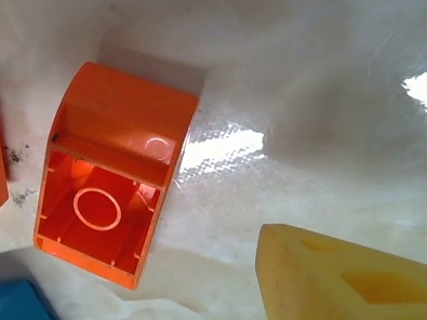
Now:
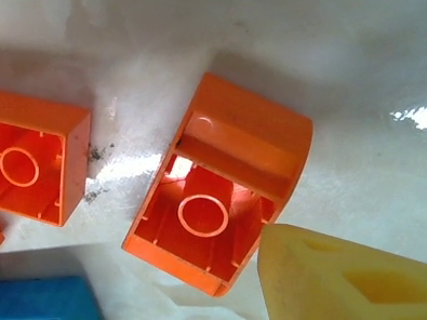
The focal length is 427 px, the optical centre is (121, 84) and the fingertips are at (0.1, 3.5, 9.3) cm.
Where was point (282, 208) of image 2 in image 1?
[164, 194]
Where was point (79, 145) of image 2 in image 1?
out of view
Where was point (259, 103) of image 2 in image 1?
[142, 87]
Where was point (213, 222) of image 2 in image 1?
[108, 215]
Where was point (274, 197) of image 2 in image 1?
[155, 184]
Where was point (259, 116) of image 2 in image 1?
[138, 101]
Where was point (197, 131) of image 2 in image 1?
[72, 124]
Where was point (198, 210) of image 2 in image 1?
[92, 204]
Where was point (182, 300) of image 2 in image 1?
[123, 295]
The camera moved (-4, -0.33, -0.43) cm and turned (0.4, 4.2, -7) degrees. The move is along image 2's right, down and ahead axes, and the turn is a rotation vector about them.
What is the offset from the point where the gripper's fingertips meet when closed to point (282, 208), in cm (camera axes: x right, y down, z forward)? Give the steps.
In image 1: (164, 194)
Lens distortion: small
Without the rotation = (164, 194) rotated by (-0.4, -4.2, 7) degrees = (119, 199)
Disparity in x = 119 - 282 = -163 px
Pixels from centre = 119 - 121 = -2 px
Depth = (focal length * move right - pixels from centre * move ahead) / disparity = (427 * (-4) - (-2) * (-0.43)) / (-163) = (-1708 - 0.86) / (-163) = -1708.86 / (-163) = 10.5 cm
Right of the camera = (x - centre x) * depth / focal length = (282 - 121) * 10.5 / 427 = 4.0 cm
Down from the camera = (y - centre y) * depth / focal length = (208 - 84) * 10.5 / 427 = 3.0 cm
Offset = (right, down, depth) - fingertips = (4.0, 3.0, 10.5) - (0.1, 3.5, 9.3) = (3.9, -0.5, 1.2) cm
Between the fingers? maybe
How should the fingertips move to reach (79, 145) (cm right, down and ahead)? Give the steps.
In image 1: out of view, so can't triangulate
Estimated depth: about 12.8 cm
Right of the camera = (x - centre x) * depth / focal length = (79 - 121) * 12.8 / 427 = -1.3 cm
Down from the camera = (y - centre y) * depth / focal length = (145 - 84) * 12.8 / 427 = 1.8 cm
Offset = (right, down, depth) - fingertips = (-1.3, 1.8, 12.8) - (0.1, 3.5, 9.3) = (-1.4, -1.7, 3.5) cm
Between the fingers? no
